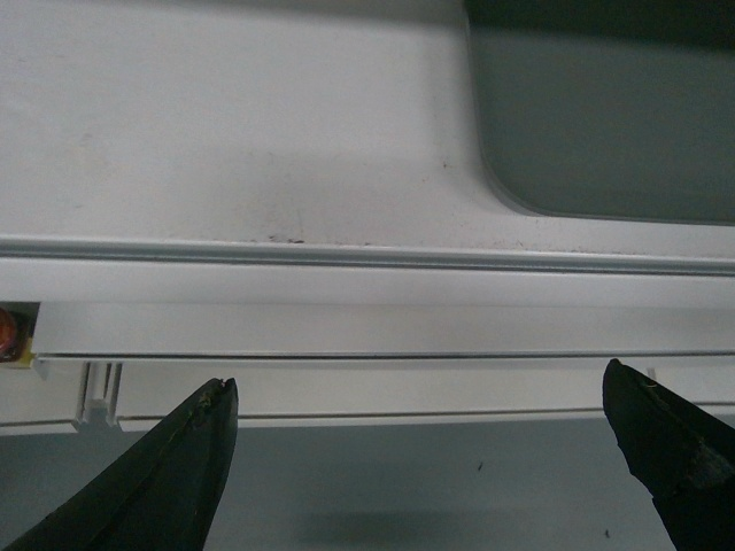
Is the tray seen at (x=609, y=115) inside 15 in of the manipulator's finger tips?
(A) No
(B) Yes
B
